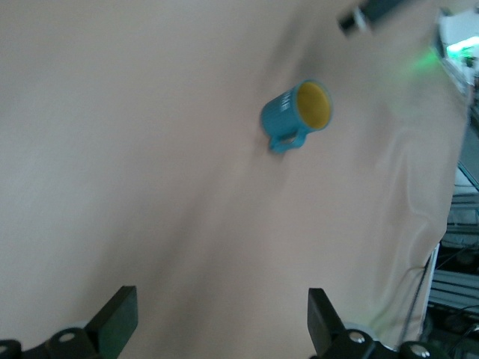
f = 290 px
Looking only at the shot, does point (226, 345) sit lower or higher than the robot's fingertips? lower
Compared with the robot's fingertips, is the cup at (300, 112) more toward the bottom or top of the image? top
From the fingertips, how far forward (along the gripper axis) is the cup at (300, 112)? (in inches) approx. 12.9 inches
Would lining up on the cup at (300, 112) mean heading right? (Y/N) Y
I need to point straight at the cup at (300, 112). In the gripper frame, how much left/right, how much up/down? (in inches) right: 4.2 inches, then up: 5.9 inches
